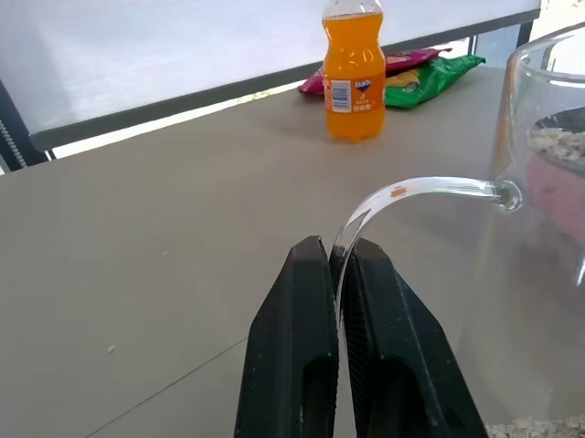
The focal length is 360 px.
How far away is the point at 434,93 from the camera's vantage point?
0.459m

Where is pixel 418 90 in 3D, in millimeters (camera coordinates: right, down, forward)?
(151, -160, 437)

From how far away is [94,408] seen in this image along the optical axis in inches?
6.07

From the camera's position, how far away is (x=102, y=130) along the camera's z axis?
0.574m

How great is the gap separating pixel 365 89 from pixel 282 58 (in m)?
0.416

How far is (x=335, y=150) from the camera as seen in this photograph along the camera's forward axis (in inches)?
14.31

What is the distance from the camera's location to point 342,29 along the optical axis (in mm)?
323

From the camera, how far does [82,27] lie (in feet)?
1.704

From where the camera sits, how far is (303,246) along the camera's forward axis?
0.271 ft

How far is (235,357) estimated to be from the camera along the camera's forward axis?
0.167 meters

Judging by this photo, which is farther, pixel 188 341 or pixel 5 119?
pixel 5 119

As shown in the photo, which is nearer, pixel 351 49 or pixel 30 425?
pixel 30 425

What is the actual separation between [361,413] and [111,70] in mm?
635

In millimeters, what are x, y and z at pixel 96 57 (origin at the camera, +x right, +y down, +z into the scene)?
(-299, -250, 541)

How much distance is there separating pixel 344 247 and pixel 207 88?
0.633 m

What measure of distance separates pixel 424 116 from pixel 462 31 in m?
0.708

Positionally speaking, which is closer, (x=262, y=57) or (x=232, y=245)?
(x=232, y=245)

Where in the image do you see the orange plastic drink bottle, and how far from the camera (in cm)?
(356, 81), 33.6 cm
